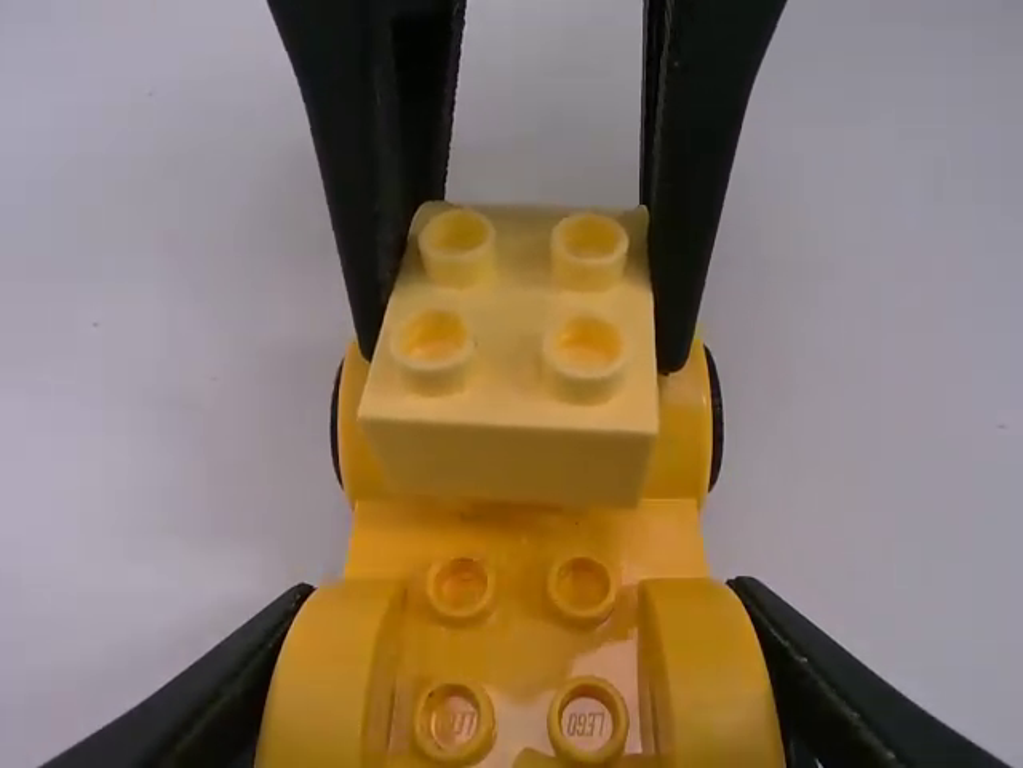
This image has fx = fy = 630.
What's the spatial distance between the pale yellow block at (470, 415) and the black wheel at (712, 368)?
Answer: 4.6 cm
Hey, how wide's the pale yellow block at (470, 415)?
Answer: 3.3 cm
